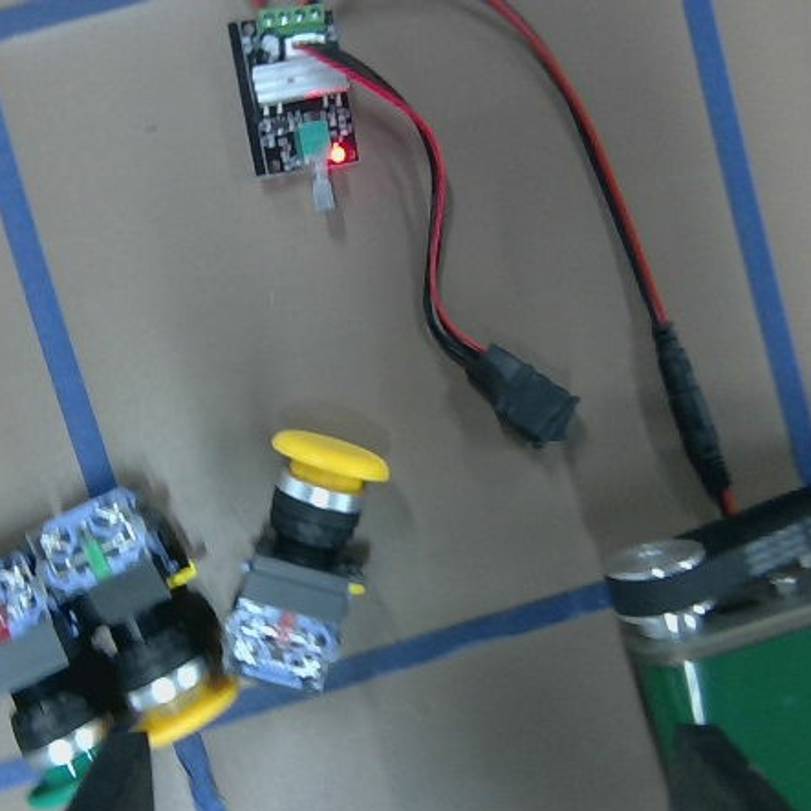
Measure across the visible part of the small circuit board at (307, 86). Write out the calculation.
Actual size: about 3.5 cm
Edges: (243, 99), (347, 79)
Apparent size = sqrt((347 - 243)^2 + (99 - 79)^2) = 106 px
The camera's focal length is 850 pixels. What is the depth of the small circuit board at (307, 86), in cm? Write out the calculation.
Depth = focal length * actual size / apparent size = 850 * 3.5 / 106 = 28.1 cm
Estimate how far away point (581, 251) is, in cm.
29.2
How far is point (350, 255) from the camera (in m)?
0.289
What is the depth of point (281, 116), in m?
0.279
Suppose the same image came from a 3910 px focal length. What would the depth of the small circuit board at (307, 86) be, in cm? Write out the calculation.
Depth = focal length * actual size / apparent size = 3910 * 3.5 / 106 = 129.1 cm
